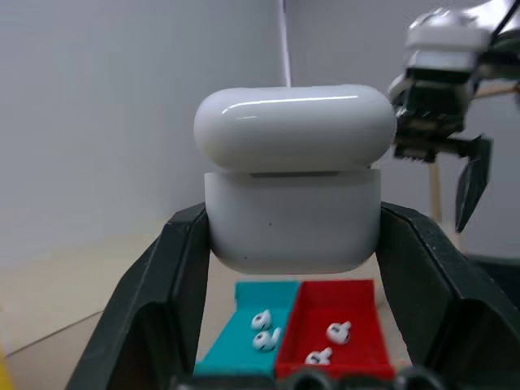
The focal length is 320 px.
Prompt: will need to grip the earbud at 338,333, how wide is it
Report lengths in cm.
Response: 1.8 centimeters

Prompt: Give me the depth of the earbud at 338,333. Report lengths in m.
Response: 0.262 meters

